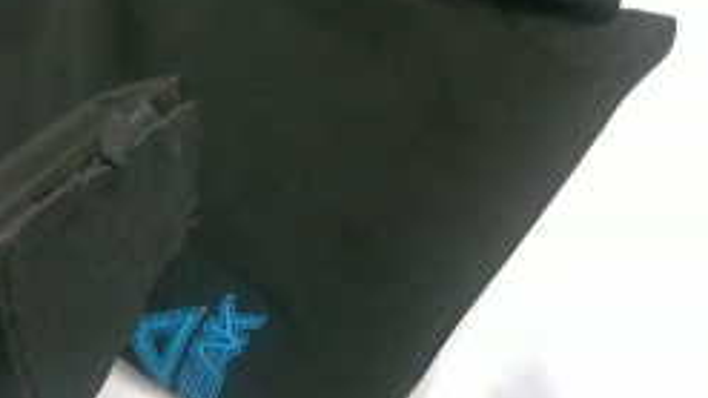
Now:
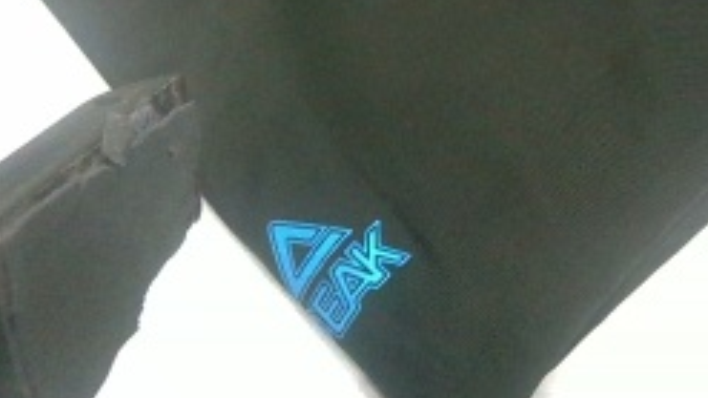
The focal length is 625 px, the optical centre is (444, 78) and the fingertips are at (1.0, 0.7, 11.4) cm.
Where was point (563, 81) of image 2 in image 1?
[387, 135]
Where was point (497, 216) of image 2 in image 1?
[343, 264]
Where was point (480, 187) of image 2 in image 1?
[323, 242]
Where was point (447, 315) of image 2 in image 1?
[306, 362]
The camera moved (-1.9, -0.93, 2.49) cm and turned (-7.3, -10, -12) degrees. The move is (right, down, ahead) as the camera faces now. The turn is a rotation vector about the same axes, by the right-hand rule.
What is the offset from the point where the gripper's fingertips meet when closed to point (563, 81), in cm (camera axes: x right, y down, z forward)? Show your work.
Match in image 1: (387, 135)
Lens distortion: small
With the camera's turn undone = (387, 135) rotated by (7.3, 10, 12) degrees = (493, 54)
Parallax in x = 493 − 563 = -70 px
Pixels from centre = 493 − 444 = 49 px
Depth = (focal length × move right − pixels from centre × move ahead) / parallax = (625 × (-1.9) − 49 × 2.49) / (-70) = (-1187.5 − 122.01) / (-70) = -1309.51 / (-70) = 18.7 cm
Right of the camera = (x − centre x) × depth / focal length = (563 − 444) × 18.7 / 625 = 3.6 cm
Down from the camera = (y − centre y) × depth / focal length = (81 − 78) × 18.7 / 625 = 0.1 cm
From the fingertips = (right, down, depth) − fingertips = (3.6, 0.1, 18.7) − (1.0, 0.7, 11.4) = (2.6, -0.6, 7.3) cm
Would the fingertips close on that exact spot? no
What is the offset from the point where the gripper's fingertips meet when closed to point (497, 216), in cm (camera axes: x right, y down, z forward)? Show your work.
Match in image 1: (343, 264)
Lens distortion: small
With the camera's turn undone = (343, 264) rotated by (7.3, 10, 12) degrees = (427, 165)
Parallax in x = 427 − 497 = -70 px
Pixels from centre = 427 − 444 = -17 px
Depth = (focal length × move right − pixels from centre × move ahead) / parallax = (625 × (-1.9) − (-17) × 2.49) / (-70) = (-1187.5 − (-42.33)) / (-70) = -1145.17 / (-70) = 16.4 cm
Right of the camera = (x − centre x) × depth / focal length = (497 − 444) × 16.4 / 625 = 1.4 cm
Down from the camera = (y − centre y) × depth / focal length = (216 − 78) × 16.4 / 625 = 3.6 cm
From the fingertips = (right, down, depth) − fingertips = (1.4, 3.6, 16.4) − (1.0, 0.7, 11.4) = (0.4, 2.9, 5.0) cm
Would the fingertips close on that exact spot? no
